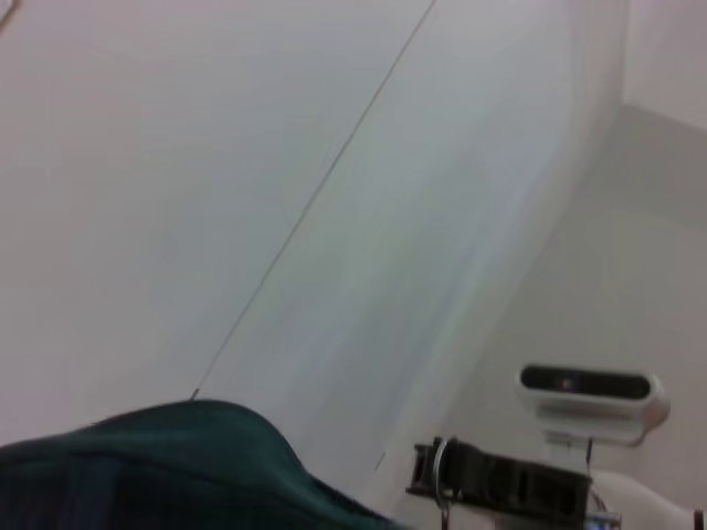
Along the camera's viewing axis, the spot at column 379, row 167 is seven hundred seventy-three millimetres out.
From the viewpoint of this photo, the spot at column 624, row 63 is one thousand four hundred thirty-eight millimetres away.
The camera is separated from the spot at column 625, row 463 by one thousand three hundred ninety-seven millimetres.
